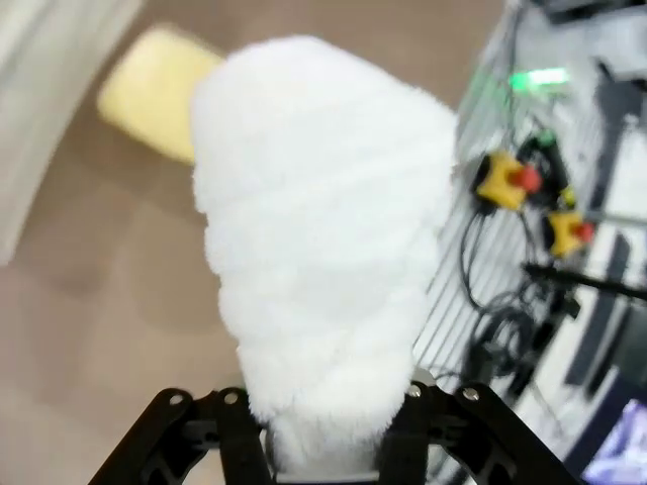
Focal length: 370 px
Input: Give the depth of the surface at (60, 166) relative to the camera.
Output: roughly 25.9cm
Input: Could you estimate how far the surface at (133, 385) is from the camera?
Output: roughly 31.1cm
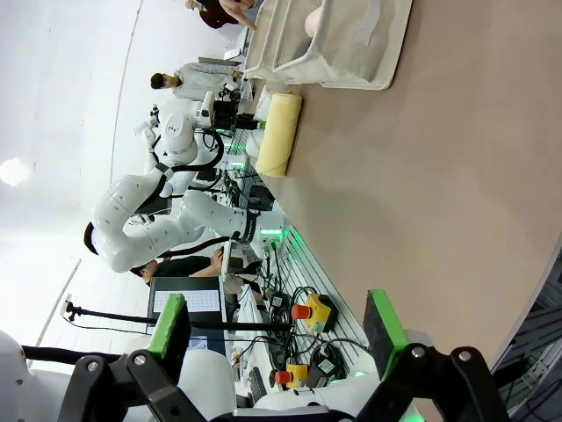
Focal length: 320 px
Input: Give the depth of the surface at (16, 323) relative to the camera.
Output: roughly 235.5cm
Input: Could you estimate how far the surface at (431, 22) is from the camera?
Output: roughly 33.1cm
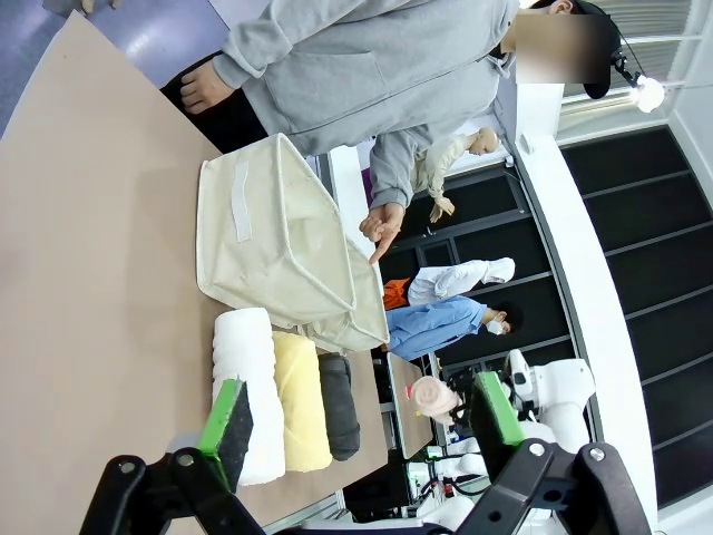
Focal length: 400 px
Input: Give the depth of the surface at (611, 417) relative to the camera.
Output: roughly 300.8cm
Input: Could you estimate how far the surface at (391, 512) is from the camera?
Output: roughly 176.2cm
